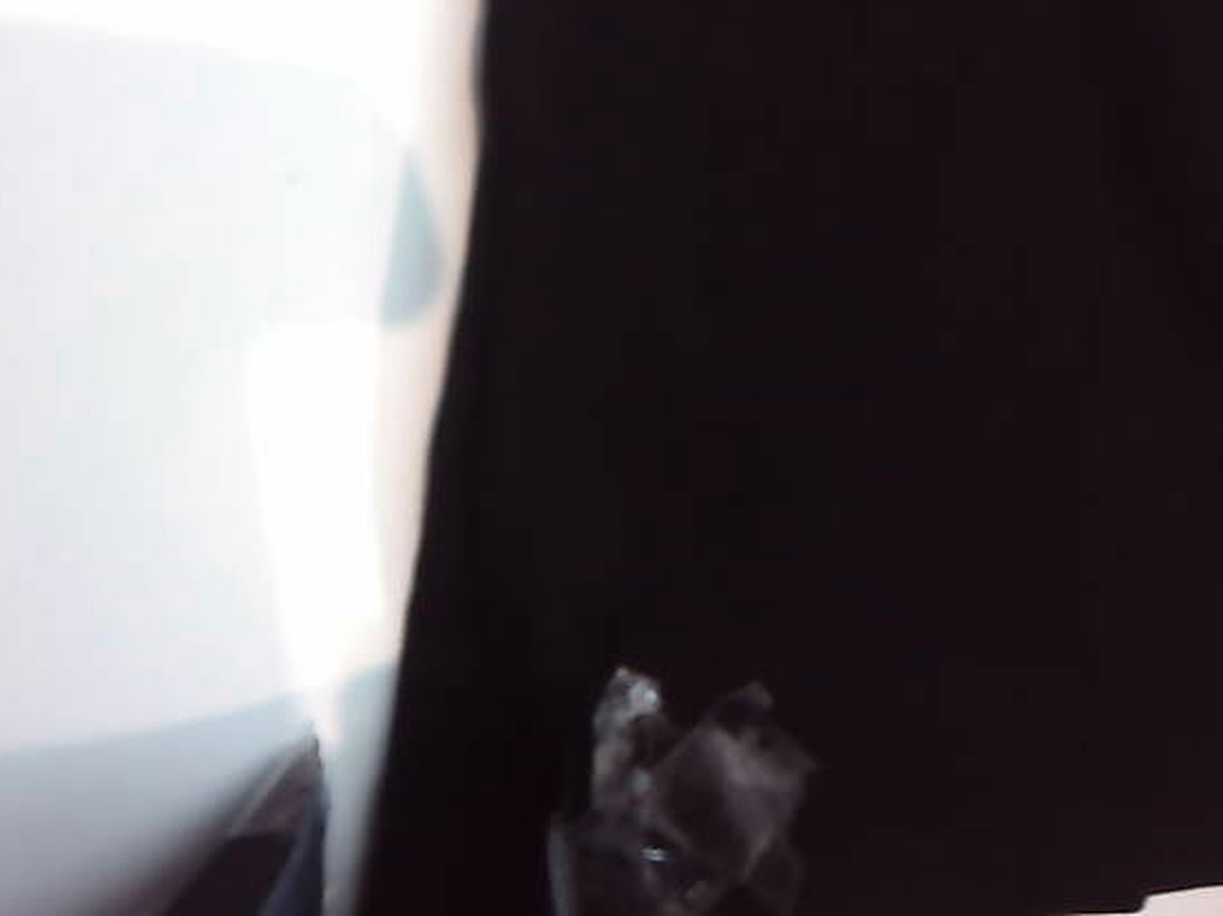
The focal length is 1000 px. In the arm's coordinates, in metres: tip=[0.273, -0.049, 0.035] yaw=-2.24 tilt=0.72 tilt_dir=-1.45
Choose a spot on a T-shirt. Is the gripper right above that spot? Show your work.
T-shirt: at (803, 299)
Where the gripper would land: (378, 742)
Error right in the picture ≈ 0.056 m
Error up in the picture ≈ 0.050 m
Picture right, in the arm's axes = (cos(yaw), sin(yaw)) = (cos(-2.24), sin(-2.24)) = (-0.620, -0.784)
Picture up, in the arm's axes = (-sin(yaw), cos(yaw)) = (0.784, -0.620)
Move = error right × picture right + error up × picture up = 0.056 × (-0.620, -0.784) + 0.050 × (0.784, -0.620) = (0.004, -0.075) m
New position = tip + move = (0.273, -0.049) + (0.004, -0.075) = (0.277, -0.124) m
Distance to move = √(0.004² + (-0.075)²) = 0.075 m
Lined up (within 0.02 m)? 0.075 ≥ 0.02, so no
